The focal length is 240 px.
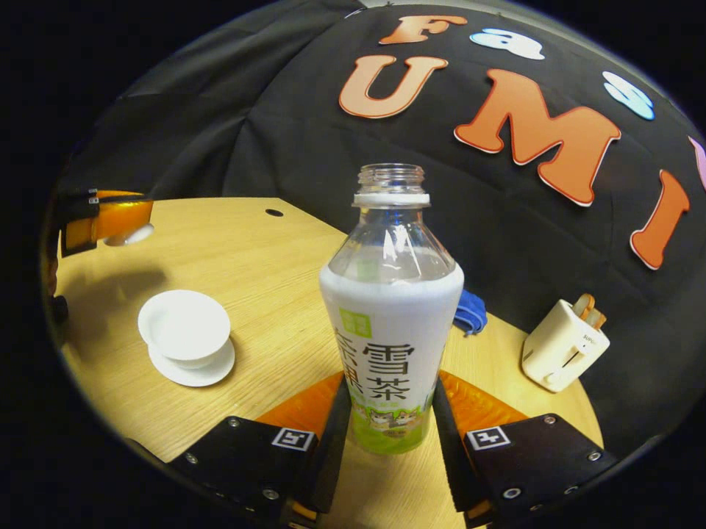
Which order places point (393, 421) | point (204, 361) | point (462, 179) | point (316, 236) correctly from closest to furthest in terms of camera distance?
point (393, 421) → point (204, 361) → point (462, 179) → point (316, 236)

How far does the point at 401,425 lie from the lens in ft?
0.347

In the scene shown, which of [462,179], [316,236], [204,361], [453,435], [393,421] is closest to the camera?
[453,435]

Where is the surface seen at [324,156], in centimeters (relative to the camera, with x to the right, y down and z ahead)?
(-9.5, -36.1, 63.8)

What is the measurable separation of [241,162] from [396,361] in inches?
40.09

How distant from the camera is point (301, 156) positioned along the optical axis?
681 mm

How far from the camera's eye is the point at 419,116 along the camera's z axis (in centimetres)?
46.1

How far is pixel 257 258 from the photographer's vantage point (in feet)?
1.388

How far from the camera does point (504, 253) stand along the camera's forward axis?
17.87 inches

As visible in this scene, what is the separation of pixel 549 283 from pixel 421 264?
0.533 meters

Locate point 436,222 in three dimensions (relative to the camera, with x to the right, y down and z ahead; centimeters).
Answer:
(19.3, -11.4, 52.3)

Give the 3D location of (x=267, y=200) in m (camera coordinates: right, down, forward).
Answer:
(-0.307, -0.254, 0.770)

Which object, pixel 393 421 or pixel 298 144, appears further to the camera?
pixel 298 144

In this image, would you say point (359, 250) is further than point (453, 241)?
No

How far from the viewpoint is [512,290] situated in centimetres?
46.4

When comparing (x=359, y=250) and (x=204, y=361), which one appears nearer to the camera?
(x=359, y=250)

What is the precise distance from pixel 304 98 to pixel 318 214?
1.587 ft

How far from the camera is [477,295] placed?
51.7 centimetres

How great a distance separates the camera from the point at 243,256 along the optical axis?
41.5cm

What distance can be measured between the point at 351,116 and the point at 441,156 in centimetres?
30.3

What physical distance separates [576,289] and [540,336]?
17.5 cm

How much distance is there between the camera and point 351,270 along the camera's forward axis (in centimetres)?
8.2

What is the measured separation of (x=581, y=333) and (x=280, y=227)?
70.6cm
